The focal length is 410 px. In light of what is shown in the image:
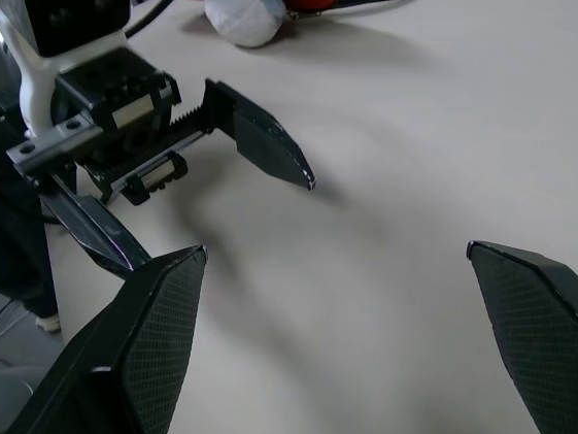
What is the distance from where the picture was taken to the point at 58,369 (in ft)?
0.20

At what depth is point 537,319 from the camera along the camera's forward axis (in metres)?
0.07

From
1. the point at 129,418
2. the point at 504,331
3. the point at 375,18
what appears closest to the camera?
the point at 129,418

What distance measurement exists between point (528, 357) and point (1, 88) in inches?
9.74

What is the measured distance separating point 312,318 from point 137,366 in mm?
125

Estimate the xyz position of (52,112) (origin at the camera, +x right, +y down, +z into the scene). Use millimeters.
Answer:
(-107, -47, 184)

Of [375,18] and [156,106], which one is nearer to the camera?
[156,106]

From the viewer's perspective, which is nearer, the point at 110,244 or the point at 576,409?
the point at 576,409

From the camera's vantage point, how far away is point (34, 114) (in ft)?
0.59

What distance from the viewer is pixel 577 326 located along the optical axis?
0.209 ft

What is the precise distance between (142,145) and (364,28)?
0.25 m

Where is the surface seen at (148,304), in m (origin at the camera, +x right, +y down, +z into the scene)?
(-0.024, 0.015, 0.070)

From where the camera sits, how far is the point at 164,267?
0.08m

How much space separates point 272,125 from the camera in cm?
18.5

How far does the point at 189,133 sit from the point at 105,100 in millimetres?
53

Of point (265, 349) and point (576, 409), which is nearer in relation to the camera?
point (576, 409)

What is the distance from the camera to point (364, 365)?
0.16 m

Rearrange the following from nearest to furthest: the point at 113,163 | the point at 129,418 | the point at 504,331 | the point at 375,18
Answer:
the point at 129,418, the point at 504,331, the point at 113,163, the point at 375,18

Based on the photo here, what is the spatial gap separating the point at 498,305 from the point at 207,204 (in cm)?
18.3

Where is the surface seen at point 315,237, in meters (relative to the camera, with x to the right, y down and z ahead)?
(0.014, 0.011, 0.212)

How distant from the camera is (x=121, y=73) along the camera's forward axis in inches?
6.71

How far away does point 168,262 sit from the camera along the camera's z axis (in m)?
0.09
